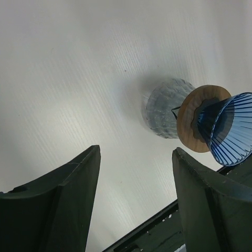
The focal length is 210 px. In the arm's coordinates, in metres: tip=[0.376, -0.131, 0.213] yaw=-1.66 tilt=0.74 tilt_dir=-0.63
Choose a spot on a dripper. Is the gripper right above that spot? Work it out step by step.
Dripper: at (239, 126)
Spot straight below the gripper: (84, 110)
Error right in the image ≈ 0.194 m
Error up in the image ≈ -0.020 m
Image right, in the arm's axes = (cos(yaw), sin(yaw)) = (cos(-1.66), sin(-1.66)) = (-0.089, -0.996)
Image up, in the arm's axes = (-sin(yaw), cos(yaw)) = (0.996, -0.089)
Move = error right * image right + error up * image up = 0.194 * (-0.089, -0.996) + (-0.020) * (0.996, -0.089) = (-0.037, -0.191) m
Target = tip + move = (0.376, -0.131) + (-0.037, -0.191) = (0.339, -0.322) m
Distance to move = sqrt((-0.037)^2 + (-0.191)^2) = 0.195 m
Lined up (within 0.02 m)? 0.195 >= 0.02, so no
